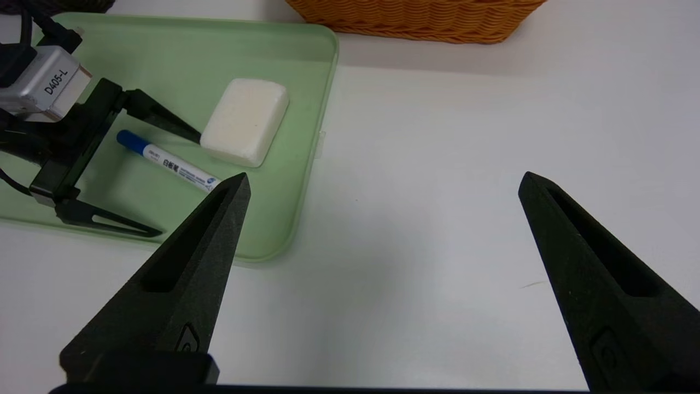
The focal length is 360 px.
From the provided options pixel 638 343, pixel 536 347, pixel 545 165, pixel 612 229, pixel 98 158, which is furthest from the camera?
pixel 98 158

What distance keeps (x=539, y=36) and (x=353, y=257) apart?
306mm

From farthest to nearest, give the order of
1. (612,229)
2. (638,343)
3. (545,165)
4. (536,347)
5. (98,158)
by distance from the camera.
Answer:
(98,158) > (545,165) > (612,229) > (536,347) > (638,343)

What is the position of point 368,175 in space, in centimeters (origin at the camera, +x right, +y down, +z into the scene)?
(1.4, -2.2, 32.9)

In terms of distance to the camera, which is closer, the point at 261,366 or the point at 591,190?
the point at 261,366

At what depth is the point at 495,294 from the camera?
0.28 metres

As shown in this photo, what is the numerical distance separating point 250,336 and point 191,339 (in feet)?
0.75

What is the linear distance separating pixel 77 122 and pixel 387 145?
10.16 inches

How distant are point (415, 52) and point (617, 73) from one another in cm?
20.0

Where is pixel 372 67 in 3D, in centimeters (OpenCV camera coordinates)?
(2.1, -14.1, 37.8)

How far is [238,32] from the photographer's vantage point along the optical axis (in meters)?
0.41

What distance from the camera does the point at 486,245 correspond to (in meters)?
0.29

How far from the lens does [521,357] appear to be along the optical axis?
0.26m

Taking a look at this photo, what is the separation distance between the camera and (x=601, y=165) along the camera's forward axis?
0.31 metres

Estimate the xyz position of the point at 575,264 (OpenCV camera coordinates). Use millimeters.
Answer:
(52, 15, 82)

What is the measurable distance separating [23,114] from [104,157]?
138 millimetres

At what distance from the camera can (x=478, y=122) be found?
340mm

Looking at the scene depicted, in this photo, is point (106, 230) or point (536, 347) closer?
point (536, 347)

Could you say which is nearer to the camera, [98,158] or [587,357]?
[587,357]

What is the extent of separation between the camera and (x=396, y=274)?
0.958 feet

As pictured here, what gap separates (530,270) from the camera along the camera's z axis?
0.28 meters

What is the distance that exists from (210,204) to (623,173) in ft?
1.14

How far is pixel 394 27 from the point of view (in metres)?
0.38
